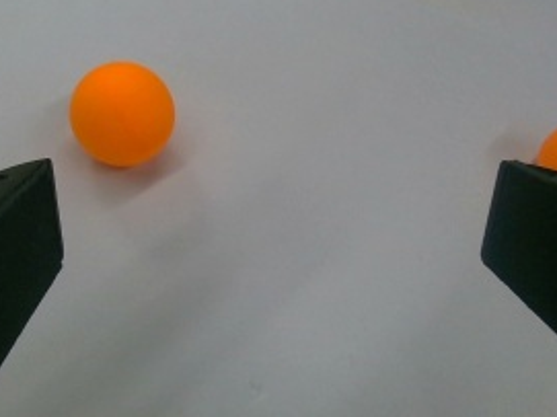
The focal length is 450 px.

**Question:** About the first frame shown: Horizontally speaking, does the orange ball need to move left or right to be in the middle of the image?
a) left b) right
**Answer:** b

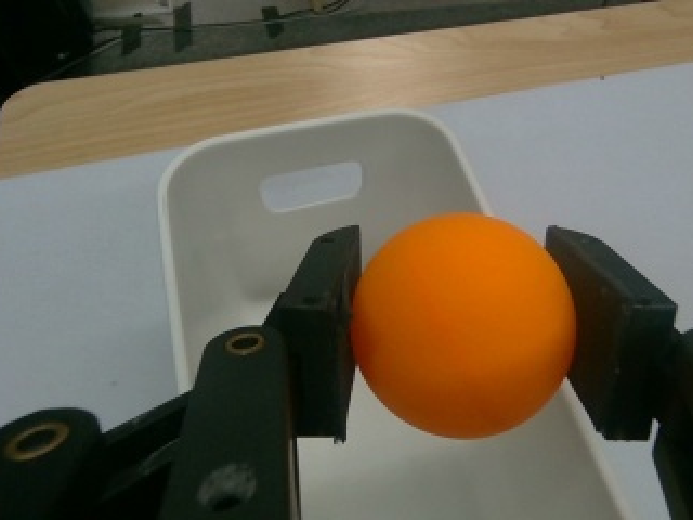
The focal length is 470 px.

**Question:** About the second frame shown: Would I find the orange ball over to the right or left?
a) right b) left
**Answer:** a

